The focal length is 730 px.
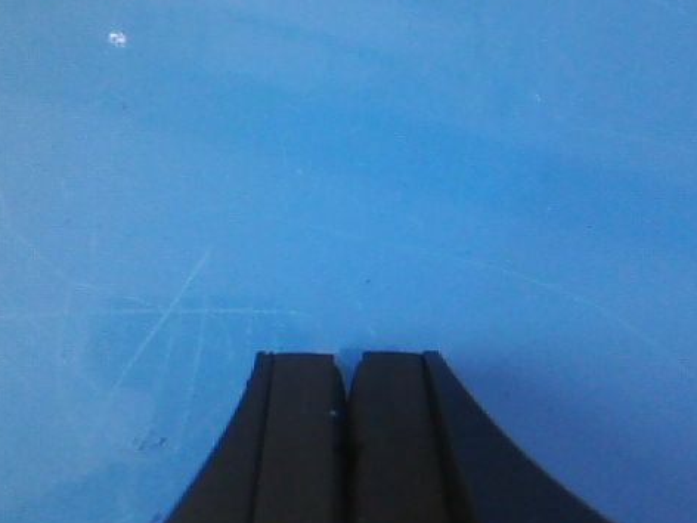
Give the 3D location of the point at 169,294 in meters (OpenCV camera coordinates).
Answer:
(-0.032, 0.006, 0.133)

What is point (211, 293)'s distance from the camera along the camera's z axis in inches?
5.21

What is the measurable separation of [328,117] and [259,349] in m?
0.044

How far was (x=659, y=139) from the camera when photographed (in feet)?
0.437

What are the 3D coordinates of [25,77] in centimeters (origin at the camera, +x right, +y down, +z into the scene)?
(-5.7, -3.2, 12.8)

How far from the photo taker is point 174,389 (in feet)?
0.439

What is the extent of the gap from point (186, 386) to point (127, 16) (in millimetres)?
66

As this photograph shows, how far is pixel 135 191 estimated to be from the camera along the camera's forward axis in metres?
0.131

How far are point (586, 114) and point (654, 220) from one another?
23 millimetres

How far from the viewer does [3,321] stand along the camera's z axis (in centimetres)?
13.3

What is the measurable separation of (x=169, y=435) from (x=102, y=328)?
0.023 metres

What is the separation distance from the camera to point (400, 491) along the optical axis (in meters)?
0.082

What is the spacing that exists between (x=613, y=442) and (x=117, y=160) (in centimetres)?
10.4

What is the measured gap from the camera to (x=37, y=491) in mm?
136

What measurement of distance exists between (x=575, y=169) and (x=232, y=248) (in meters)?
0.064

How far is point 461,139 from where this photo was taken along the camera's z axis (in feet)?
0.433

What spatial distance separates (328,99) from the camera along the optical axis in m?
0.131

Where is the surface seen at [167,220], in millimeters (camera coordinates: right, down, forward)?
(-33, -7, 132)
